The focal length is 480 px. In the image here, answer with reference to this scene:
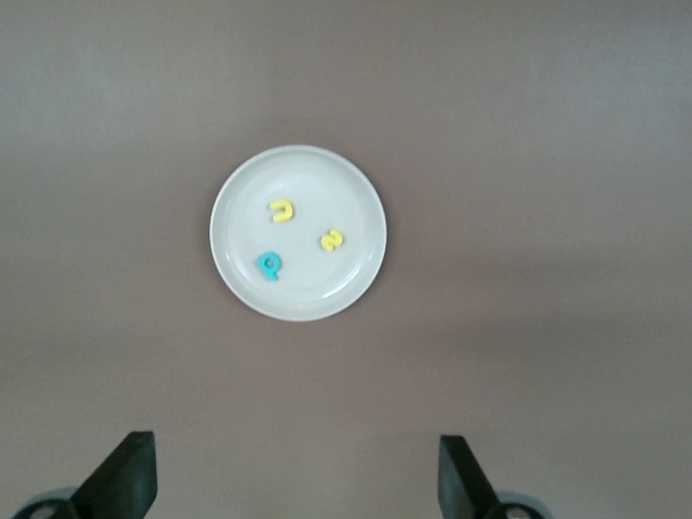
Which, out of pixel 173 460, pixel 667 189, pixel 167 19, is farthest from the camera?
pixel 173 460

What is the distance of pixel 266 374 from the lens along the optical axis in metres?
0.601

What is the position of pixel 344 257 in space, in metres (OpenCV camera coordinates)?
(-0.002, -0.002, 0.568)

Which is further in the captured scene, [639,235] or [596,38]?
[639,235]

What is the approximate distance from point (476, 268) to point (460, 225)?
5.7 cm

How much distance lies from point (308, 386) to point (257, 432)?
0.308ft

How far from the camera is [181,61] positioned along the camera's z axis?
0.523 meters

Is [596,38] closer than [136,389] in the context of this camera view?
Yes

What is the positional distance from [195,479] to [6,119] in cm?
49.5

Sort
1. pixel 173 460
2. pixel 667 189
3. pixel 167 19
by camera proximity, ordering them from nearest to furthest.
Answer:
pixel 167 19 < pixel 667 189 < pixel 173 460

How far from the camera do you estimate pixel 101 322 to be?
0.581 metres

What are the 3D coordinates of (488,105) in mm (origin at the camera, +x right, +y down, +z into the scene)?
(158, -171, 543)

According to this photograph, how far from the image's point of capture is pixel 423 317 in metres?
0.590

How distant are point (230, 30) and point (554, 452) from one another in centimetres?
65.0

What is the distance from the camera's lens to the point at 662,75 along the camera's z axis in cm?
54.2

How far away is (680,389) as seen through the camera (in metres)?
0.617

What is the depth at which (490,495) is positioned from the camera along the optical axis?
0.115 meters

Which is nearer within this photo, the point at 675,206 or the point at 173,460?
the point at 675,206

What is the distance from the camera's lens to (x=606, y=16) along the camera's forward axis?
528 mm

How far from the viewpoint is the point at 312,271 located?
22.50 inches

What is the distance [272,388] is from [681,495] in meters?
0.567

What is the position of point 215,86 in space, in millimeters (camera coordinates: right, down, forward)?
(-144, -190, 529)

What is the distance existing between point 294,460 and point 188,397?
16.2 cm
